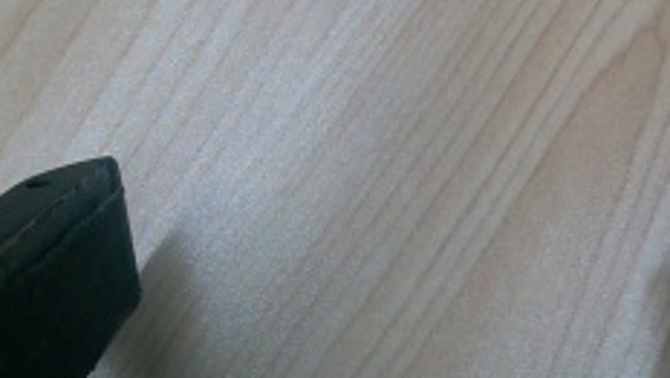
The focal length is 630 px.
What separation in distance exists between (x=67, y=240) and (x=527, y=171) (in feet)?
0.22

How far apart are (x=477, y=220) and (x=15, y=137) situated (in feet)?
0.26

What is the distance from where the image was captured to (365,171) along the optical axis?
0.10 m

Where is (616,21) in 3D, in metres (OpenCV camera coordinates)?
(0.051, -0.031, 0.110)

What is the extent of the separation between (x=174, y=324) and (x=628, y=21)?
0.306 ft

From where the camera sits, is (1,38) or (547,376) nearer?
(547,376)

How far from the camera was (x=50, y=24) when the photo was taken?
0.12 metres

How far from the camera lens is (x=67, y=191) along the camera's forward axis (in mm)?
73

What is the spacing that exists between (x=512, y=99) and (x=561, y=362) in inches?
1.74

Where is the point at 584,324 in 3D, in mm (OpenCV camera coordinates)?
(37, 20, 90)

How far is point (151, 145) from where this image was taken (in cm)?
10.8

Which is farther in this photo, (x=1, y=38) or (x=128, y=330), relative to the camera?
(x=1, y=38)

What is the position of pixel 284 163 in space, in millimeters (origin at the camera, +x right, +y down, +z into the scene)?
(-8, -4, 104)

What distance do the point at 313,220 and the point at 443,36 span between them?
0.04 m

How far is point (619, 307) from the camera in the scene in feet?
0.30

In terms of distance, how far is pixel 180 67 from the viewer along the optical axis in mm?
113

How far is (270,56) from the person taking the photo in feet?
0.37

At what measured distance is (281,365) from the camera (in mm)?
92

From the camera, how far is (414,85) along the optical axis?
0.355 feet

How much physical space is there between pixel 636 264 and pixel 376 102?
5.0 cm

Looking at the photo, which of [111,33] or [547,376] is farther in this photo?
[111,33]
